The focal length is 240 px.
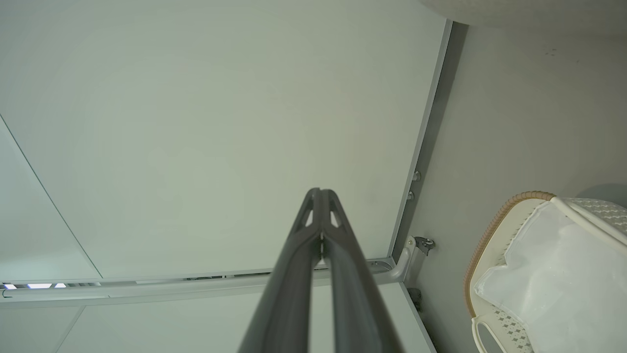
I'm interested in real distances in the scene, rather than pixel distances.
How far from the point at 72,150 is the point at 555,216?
1151 mm

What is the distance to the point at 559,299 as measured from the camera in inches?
15.58

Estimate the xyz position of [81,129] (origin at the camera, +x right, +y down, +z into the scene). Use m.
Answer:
(-0.655, -0.182, 0.639)

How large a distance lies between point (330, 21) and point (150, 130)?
1.882ft

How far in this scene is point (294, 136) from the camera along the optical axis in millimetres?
751

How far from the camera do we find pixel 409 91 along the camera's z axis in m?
0.709

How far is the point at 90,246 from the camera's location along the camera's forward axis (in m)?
0.871

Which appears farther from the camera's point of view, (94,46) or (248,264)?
(248,264)

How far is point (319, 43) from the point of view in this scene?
2.032ft

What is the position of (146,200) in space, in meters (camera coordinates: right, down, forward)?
(-0.570, 0.021, 0.794)

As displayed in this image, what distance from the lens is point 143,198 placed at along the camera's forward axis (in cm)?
78.6

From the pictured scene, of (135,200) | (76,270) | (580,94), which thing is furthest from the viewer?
(76,270)

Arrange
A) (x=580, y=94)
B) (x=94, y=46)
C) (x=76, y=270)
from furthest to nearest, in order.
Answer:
1. (x=76, y=270)
2. (x=94, y=46)
3. (x=580, y=94)

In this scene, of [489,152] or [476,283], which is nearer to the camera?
[476,283]

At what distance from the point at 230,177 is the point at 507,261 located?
0.761 meters

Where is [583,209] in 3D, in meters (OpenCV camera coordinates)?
(0.326, 0.018, 0.276)

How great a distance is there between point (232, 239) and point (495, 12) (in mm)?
949

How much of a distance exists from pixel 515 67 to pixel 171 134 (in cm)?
90.4

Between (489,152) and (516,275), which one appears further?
(489,152)

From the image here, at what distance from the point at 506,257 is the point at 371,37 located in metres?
0.601

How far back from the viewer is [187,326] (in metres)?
0.827

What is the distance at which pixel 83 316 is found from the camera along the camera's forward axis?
831mm

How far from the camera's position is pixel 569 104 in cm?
42.6
